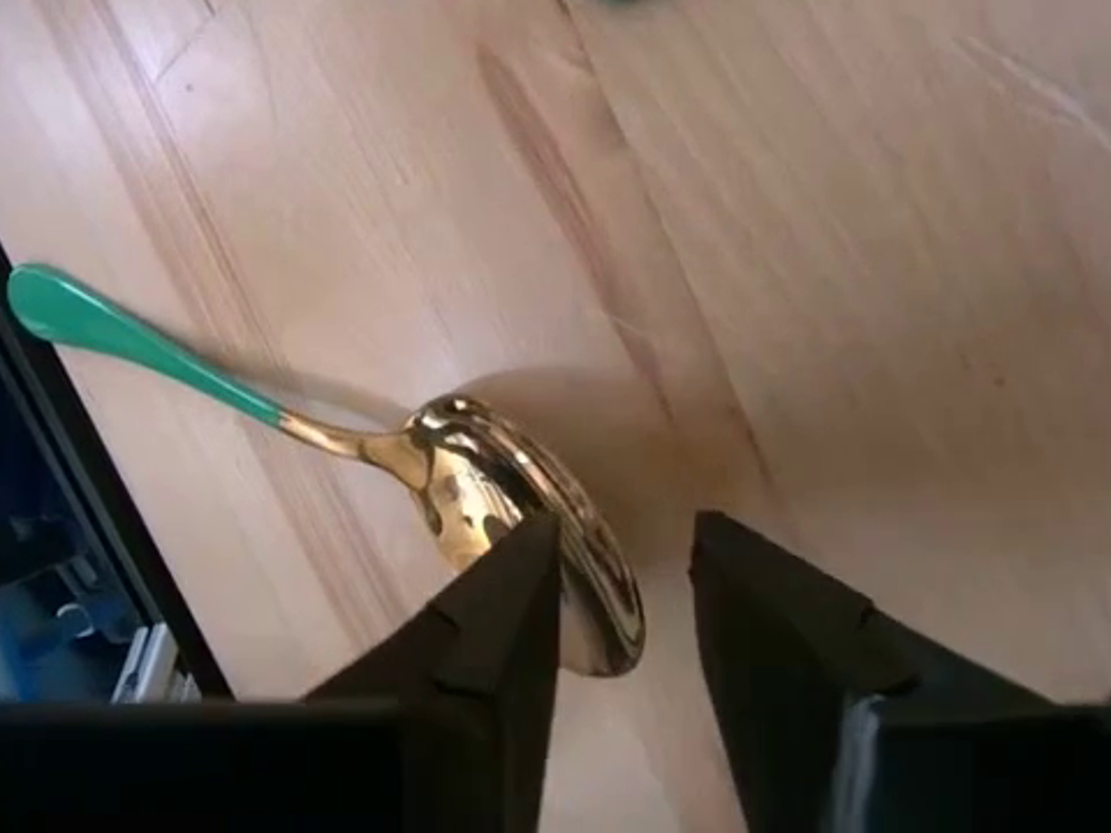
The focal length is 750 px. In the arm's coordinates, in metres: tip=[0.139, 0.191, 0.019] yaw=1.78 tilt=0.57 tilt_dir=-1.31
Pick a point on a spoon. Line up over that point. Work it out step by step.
Spoon: pixel (498, 496)
Where the gripper would land: (684, 493)
Offset right in the picture ≈ -0.027 m
Offset up in the picture ≈ -0.001 m
Picture right, in the arm's axes = (cos(yaw), sin(yaw)) = (cos(1.78), sin(1.78)) = (-0.208, 0.978)
Picture up, in the arm's axes = (-sin(yaw), cos(yaw)) = (-0.978, -0.208)
Move = offset right · picture right + offset up · picture up = -0.027 · (-0.208, 0.978) + (-0.001) · (-0.978, -0.208) = (0.007, -0.026) m
New position = tip + move = (0.139, 0.191) + (0.007, -0.026) = (0.146, 0.165) m
Length of the move = √(0.007² + (-0.026)²) = 0.027 m
Already lined up (within 0.02 m)? 0.027 ≥ 0.02, so no
